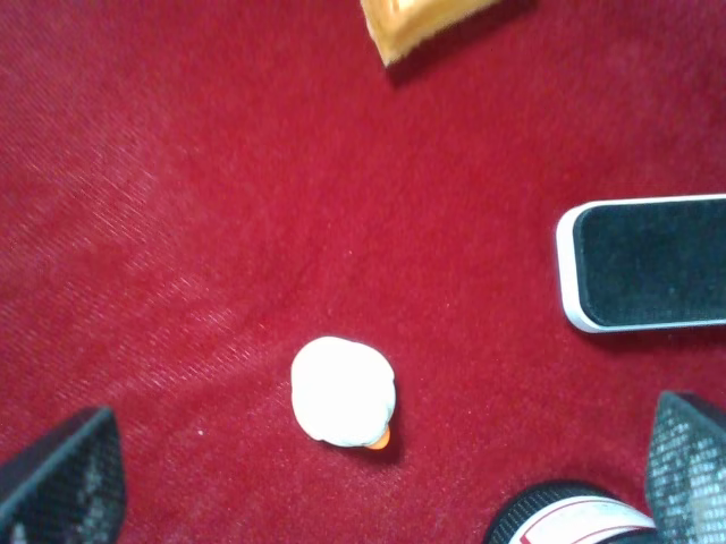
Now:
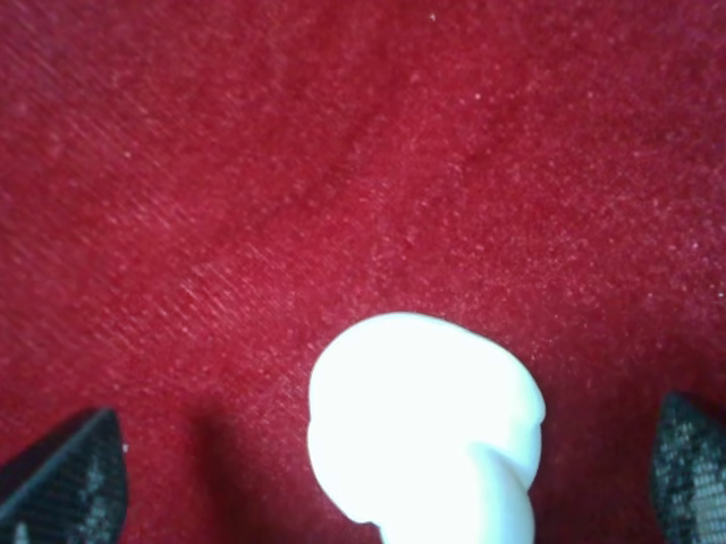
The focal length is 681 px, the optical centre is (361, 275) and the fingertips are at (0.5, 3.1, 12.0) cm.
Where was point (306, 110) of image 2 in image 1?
[282, 265]
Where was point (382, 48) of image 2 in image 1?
[311, 239]
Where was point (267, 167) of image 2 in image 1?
[266, 289]
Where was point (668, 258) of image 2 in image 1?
[438, 312]
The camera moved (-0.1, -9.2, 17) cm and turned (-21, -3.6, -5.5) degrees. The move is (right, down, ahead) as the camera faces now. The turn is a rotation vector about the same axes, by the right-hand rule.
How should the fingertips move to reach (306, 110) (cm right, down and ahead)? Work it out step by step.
Match in image 1: (282, 265)
Lens distortion: small
Corrected for the turn = (282, 265) rotated by (21, 3.6, 5.5) degrees = (335, -3)
Parallax in y = -3 - 110 = -113 px
Pixels from centre = -3 - 275 = -278 px
Depth = (focal length * move down - pixels from centre * move ahead) / parallax = (681 * (-9.2) - (-278) * 17) / (-113) = (-6265.2 - (-4726)) / (-113) = -1539.2 / (-113) = 13.6 cm
Right of the camera = (x - centre x) * depth / focal length = (306 - 361) * 13.6 / 681 = -1.1 cm
Down from the camera = (y - centre y) * depth / focal length = (110 - 275) * 13.6 / 681 = -3.3 cm
From the fingertips = (right, down, depth) - fingertips = (-1.1, -3.3, 13.6) - (0.5, 3.1, 12.0) = (-1.6, -6.4, 1.6) cm
Between the fingers? no
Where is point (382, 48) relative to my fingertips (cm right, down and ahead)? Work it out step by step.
Match in image 1: (311, 239)
Lens distortion: small
Corrected for the turn = (311, 239) rotated by (21, 3.6, 5.5) degrees = (368, -31)
Parallax in y = -31 - 48 = -79 px
Pixels from centre = -31 - 275 = -306 px
Depth = (focal length * move down - pixels from centre * move ahead) / parallax = (681 * (-9.2) - (-306) * 17) / (-79) = (-6265.2 - (-5202)) / (-79) = -1063.2 / (-79) = 13.5 cm
Right of the camera = (x - centre x) * depth / focal length = (382 - 361) * 13.5 / 681 = 0.4 cm
Down from the camera = (y - centre y) * depth / focal length = (48 - 275) * 13.5 / 681 = -4.5 cm
From the fingertips = (right, down, depth) - fingertips = (0.4, -4.5, 13.5) - (0.5, 3.1, 12.0) = (-0.1, -7.6, 1.5) cm
Between the fingers? no
